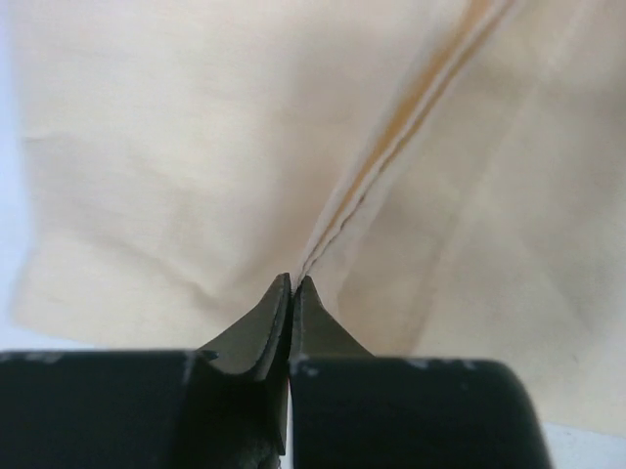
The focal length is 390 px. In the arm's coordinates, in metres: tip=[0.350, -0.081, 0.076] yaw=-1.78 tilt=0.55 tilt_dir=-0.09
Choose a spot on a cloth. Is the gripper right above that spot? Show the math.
Cloth: pixel (194, 129)
Going straight down, the gripper lands at: (308, 247)
Offset right in the picture ~ -0.054 m
Offset up in the picture ~ 0.054 m
Picture right, in the arm's axes = (cos(yaw), sin(yaw)) = (cos(-1.78), sin(-1.78)) = (-0.208, -0.978)
Picture up, in the arm's axes = (-sin(yaw), cos(yaw)) = (0.978, -0.208)
Move = offset right * picture right + offset up * picture up = -0.054 * (-0.208, -0.978) + 0.054 * (0.978, -0.208) = (0.064, 0.042) m
Goal = tip + move = (0.350, -0.081) + (0.064, 0.042) = (0.414, -0.039) m
Distance to move = sqrt(0.064**2 + 0.042**2) = 0.077 m
Lined up (within 0.02 m)? 0.077 >= 0.02, so no
